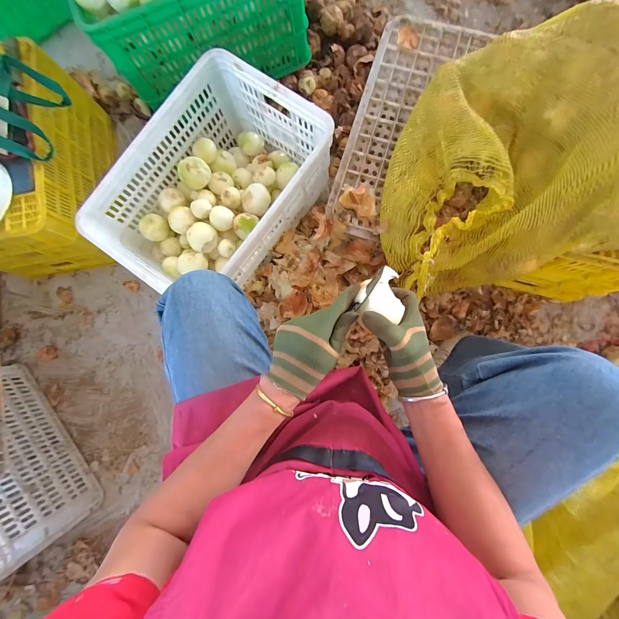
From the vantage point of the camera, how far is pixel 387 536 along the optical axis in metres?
0.244

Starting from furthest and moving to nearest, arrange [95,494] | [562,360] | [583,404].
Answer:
[95,494], [562,360], [583,404]

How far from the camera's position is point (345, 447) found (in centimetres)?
37.8

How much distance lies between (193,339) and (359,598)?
374 millimetres

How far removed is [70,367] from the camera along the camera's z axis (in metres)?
0.874

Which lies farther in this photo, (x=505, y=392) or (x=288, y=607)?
(x=505, y=392)

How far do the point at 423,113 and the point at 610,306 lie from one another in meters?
0.744

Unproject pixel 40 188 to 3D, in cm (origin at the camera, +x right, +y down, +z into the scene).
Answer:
(-58.6, -26.4, 63.2)

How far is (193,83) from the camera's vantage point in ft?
2.091

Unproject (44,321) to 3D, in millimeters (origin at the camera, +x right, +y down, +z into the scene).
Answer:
(-775, 36, 851)

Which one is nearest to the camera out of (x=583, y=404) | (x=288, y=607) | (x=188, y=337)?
(x=288, y=607)

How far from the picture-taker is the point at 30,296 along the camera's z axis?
0.862 m

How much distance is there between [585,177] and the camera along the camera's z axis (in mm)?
431

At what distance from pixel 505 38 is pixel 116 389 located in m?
1.213

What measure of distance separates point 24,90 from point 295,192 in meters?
0.618

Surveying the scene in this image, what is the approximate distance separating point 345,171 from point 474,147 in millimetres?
232

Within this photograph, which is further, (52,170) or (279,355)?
(52,170)

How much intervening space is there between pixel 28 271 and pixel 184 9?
2.453ft

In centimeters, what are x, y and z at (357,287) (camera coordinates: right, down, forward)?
(6.4, -2.9, 38.6)

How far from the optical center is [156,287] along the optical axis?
60.2cm

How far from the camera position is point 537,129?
1.613 ft

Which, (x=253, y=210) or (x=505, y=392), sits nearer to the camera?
(x=505, y=392)

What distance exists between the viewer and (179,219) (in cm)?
71.2
